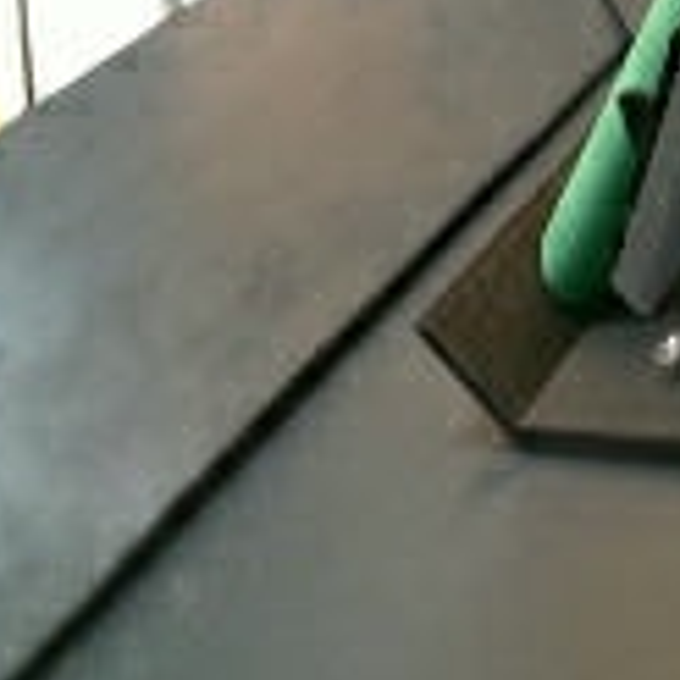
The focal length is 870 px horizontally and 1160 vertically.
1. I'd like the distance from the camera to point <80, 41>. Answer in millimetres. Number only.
576
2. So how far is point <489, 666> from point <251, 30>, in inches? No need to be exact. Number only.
15
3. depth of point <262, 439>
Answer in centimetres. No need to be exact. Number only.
39
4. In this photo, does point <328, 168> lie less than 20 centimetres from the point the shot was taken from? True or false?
False
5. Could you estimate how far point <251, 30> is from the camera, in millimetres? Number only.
508
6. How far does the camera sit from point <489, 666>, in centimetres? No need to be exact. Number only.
21
